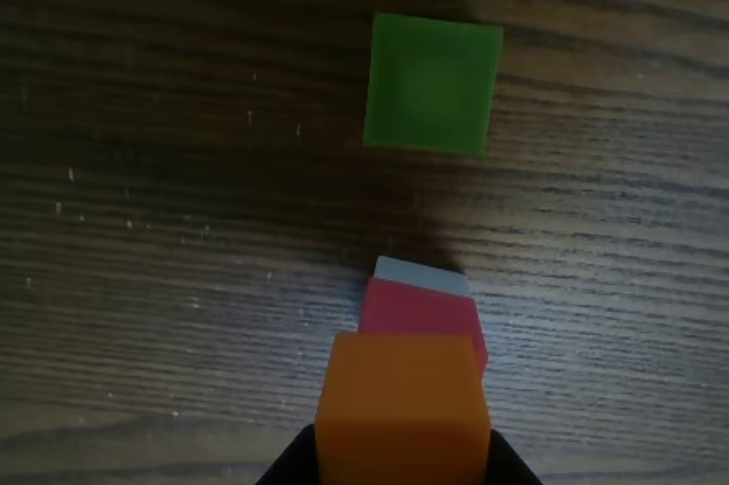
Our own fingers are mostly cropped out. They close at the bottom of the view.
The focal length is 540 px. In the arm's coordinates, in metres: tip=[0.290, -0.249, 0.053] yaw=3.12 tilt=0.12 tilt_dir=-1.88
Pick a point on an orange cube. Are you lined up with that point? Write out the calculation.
Orange cube: pixel (401, 436)
Where the gripper would land: (395, 461)
Gap right in the picture ~ 0.002 m
Gap up in the picture ~ 0.014 m
Picture right, in the arm's axes = (cos(yaw), sin(yaw)) = (cos(3.12), sin(3.12)) = (-1.000, 0.022)
Picture up, in the arm's axes = (-sin(yaw), cos(yaw)) = (-0.022, -1.000)
Move = gap right * picture right + gap up * picture up = 0.002 * (-1.000, 0.022) + 0.014 * (-0.022, -1.000) = (-0.002, -0.014) m
Target = tip + move = (0.290, -0.249) + (-0.002, -0.014) = (0.288, -0.263) m
Distance to move = sqrt((-0.002)**2 + (-0.014)**2) = 0.014 m
Lined up (within 0.02 m)? 0.014 < 0.02, so yes
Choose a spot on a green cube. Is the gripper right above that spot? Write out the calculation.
Green cube: pixel (434, 81)
Where the gripper would land: (395, 461)
Gap right in the picture ~ 0.008 m
Gap up in the picture ~ 0.064 m
Picture right, in the arm's axes = (cos(yaw), sin(yaw)) = (cos(3.12), sin(3.12)) = (-1.000, 0.022)
Picture up, in the arm's axes = (-sin(yaw), cos(yaw)) = (-0.022, -1.000)
Move = gap right * picture right + gap up * picture up = 0.008 * (-1.000, 0.022) + 0.064 * (-0.022, -1.000) = (-0.009, -0.064) m
Target = tip + move = (0.290, -0.249) + (-0.009, -0.064) = (0.281, -0.313) m
Distance to move = sqrt((-0.009)**2 + (-0.064)**2) = 0.065 m
Lined up (within 0.02 m)? 0.065 >= 0.02, so no
